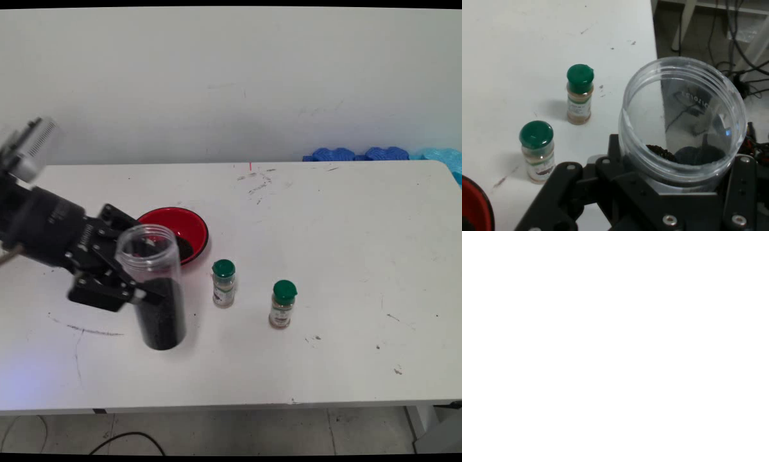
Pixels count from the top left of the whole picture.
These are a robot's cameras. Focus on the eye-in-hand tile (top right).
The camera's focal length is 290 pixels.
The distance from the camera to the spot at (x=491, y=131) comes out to 433 mm.
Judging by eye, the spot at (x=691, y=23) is 1517 mm from the camera.
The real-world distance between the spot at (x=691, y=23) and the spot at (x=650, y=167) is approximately 1510 mm.
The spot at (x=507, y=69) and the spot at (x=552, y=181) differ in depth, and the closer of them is the spot at (x=552, y=181).
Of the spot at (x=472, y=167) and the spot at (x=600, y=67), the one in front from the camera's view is the spot at (x=472, y=167).
